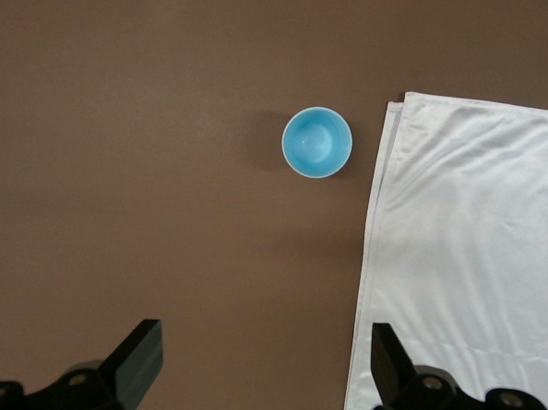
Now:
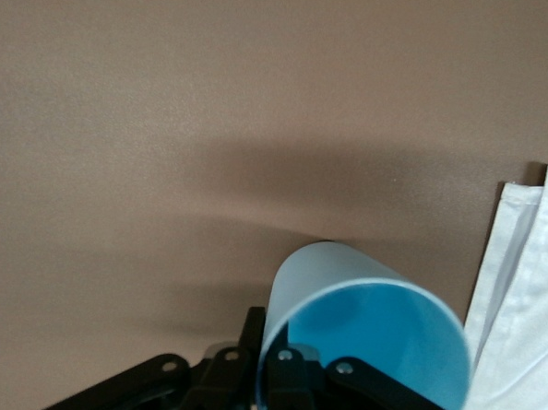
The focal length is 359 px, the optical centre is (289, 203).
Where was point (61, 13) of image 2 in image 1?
[204, 39]
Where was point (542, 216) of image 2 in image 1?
[403, 115]
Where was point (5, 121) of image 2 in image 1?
[182, 81]
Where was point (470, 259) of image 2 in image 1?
[373, 136]
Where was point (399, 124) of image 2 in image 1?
[338, 77]
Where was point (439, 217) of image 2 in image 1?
[358, 117]
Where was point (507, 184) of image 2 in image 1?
[389, 102]
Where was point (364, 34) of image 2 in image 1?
[322, 40]
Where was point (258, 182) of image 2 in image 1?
[280, 103]
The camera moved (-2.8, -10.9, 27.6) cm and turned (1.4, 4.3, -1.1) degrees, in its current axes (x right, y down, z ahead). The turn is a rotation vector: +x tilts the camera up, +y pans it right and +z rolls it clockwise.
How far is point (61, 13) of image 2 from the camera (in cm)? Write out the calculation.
Same point in image 1: (204, 39)
Lens distortion: small
Without the rotation = (204, 39) rotated by (-1.4, -4.3, 1.1) degrees = (179, 44)
Disparity in x = 179 - 61 = 118 px
Pixels from centre = 179 - 289 = -110 px
Depth = (focal length * move right - pixels from centre * move ahead) / disparity = (359 * (-2.8) - (-110) * 27.6) / 118 = (-1005.2 - (-3036)) / 118 = 2030.8 / 118 = 17.2 cm
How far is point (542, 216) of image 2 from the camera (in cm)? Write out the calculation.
Same point in image 1: (403, 115)
Lens distortion: small
Without the rotation = (403, 115) rotated by (-1.4, -4.3, 1.1) degrees = (375, 128)
Disparity in x = 375 - 542 = -167 px
Pixels from centre = 375 - 289 = 86 px
Depth = (focal length * move right - pixels from centre * move ahead) / disparity = (359 * (-2.8) - 86 * 27.6) / (-167) = (-1005.2 - 2373.6) / (-167) = -3378.8 / (-167) = 20.2 cm
